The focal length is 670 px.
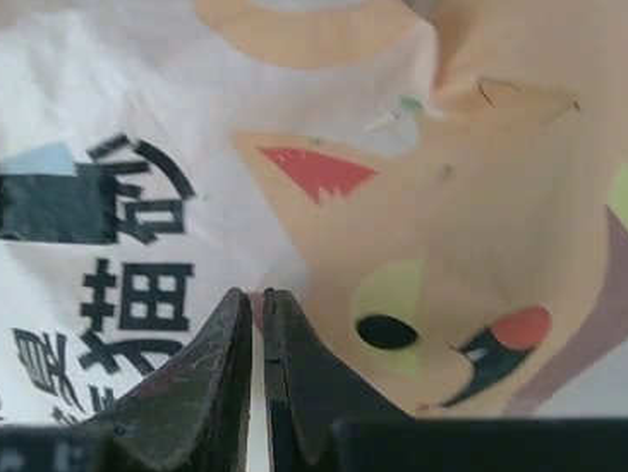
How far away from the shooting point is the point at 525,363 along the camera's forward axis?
147 millimetres

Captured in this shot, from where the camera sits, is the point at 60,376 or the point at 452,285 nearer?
the point at 452,285

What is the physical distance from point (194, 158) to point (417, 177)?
49 mm

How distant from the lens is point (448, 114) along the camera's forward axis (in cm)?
13.7

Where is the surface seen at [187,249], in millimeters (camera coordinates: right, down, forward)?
(-29, 3, 155)

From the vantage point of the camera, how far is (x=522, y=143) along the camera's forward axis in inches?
5.44

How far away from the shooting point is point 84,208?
16.0 cm

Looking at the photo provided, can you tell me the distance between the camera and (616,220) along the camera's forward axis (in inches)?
5.55

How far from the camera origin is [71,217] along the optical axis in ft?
0.531

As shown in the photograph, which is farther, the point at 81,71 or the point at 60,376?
the point at 60,376

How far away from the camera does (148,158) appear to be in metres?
0.152

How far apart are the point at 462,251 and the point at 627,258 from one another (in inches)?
1.38

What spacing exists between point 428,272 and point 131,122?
0.241ft

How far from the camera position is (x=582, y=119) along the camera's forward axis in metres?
0.138

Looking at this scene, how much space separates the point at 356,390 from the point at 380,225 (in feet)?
0.185

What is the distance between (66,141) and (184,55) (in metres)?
0.036

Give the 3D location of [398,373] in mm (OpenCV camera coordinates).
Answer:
(18, 29, 144)

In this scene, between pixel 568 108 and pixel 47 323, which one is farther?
pixel 47 323

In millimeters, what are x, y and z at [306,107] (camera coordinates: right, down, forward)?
(-2, -27, 142)

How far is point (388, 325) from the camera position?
0.143 meters

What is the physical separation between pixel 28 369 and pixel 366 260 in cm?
10.1
